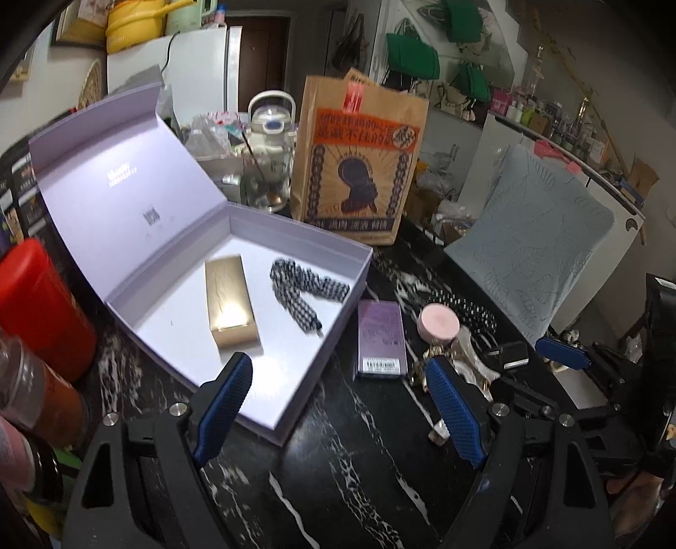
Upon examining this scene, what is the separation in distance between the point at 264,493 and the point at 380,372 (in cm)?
15.7

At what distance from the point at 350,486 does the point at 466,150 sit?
230.8 cm

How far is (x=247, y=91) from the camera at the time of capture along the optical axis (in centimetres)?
269.0

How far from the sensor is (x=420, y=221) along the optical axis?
5.811ft

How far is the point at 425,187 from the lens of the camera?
70.28 inches

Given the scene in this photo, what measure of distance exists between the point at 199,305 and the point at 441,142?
2335mm

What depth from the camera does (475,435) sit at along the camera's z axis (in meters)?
0.062

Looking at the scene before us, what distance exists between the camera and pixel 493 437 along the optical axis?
60 millimetres

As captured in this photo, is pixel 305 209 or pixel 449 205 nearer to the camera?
pixel 305 209

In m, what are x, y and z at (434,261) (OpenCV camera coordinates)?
(0.156, -0.039, 0.394)

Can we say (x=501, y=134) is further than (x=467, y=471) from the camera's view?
Yes

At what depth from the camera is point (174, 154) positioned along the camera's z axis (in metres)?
0.285

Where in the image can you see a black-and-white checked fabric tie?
[302, 289]

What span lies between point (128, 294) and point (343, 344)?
0.250 metres

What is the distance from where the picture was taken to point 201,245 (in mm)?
315

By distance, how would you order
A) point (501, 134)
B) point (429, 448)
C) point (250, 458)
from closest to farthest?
point (250, 458), point (429, 448), point (501, 134)

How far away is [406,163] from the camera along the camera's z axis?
1.017 feet

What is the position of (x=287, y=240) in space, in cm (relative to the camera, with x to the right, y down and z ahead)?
(-6.6, -6.0, 33.8)
